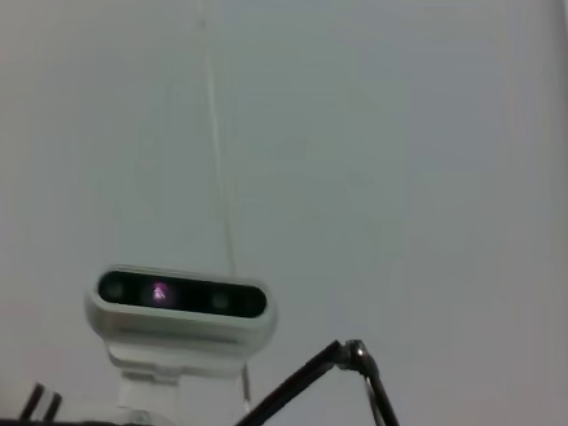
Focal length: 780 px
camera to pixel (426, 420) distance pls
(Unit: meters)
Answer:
0.898 meters
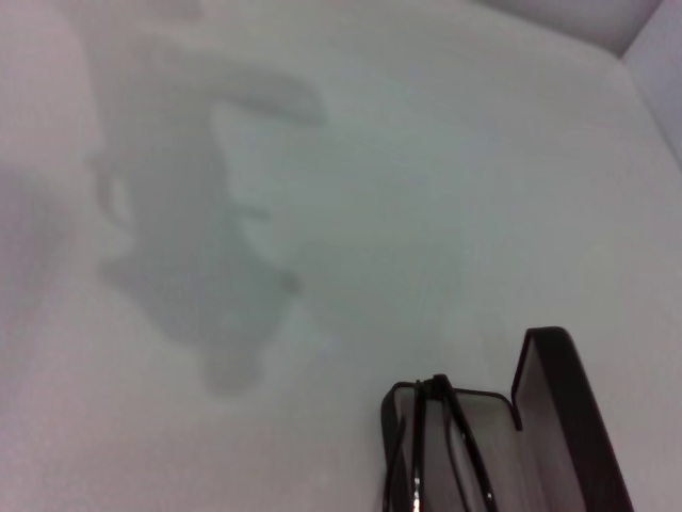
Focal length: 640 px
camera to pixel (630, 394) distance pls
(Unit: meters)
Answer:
0.371 meters
